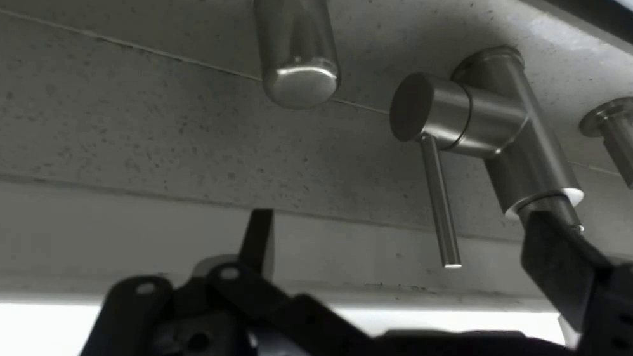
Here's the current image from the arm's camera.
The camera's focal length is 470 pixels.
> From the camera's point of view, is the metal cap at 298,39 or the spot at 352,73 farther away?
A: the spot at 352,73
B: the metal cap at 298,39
A
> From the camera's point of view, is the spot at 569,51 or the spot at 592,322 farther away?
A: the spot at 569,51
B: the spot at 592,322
A
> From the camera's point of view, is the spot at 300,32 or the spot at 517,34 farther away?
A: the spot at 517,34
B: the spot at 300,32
A
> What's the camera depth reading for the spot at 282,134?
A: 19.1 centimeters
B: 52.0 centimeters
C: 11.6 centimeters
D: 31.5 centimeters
D
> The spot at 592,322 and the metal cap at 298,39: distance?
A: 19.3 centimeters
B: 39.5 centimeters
A
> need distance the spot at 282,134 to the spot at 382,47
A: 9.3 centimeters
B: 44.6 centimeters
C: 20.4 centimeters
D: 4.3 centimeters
A
